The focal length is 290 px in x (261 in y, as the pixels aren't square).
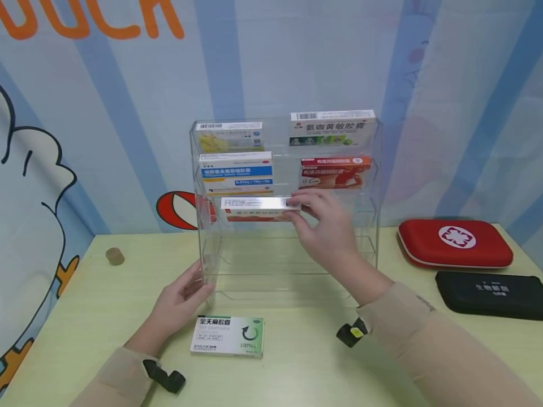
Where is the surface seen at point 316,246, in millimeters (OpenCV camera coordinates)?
(64, 68, 427)

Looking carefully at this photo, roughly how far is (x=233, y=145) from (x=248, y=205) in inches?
5.04

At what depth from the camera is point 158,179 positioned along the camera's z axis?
1.984ft

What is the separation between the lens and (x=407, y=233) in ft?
2.204

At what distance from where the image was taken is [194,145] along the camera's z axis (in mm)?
479

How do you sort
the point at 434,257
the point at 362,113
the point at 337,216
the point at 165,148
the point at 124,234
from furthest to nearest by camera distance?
the point at 124,234 → the point at 434,257 → the point at 165,148 → the point at 362,113 → the point at 337,216

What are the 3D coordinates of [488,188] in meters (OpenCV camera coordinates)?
(0.466, -0.036, 0.663)

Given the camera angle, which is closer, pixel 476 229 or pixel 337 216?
pixel 337 216

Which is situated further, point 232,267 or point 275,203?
point 232,267

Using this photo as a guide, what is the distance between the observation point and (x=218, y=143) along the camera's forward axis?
1.648 ft

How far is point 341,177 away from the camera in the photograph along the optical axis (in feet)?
1.661

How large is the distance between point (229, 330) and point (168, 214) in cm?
32.1

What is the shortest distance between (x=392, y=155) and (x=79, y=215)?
0.699 m

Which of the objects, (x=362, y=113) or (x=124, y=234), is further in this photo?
(x=124, y=234)

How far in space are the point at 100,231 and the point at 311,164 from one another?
56.1cm

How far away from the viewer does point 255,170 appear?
496 millimetres

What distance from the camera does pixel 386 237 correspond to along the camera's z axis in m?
0.695

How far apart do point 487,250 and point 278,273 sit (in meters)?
0.432

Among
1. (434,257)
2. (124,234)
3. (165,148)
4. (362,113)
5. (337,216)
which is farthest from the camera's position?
(124,234)

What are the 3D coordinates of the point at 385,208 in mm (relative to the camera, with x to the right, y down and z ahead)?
(256, 12, 675)

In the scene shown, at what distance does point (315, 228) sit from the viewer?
43.2 centimetres

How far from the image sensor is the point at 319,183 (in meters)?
0.523

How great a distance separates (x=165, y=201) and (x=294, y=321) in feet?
1.284
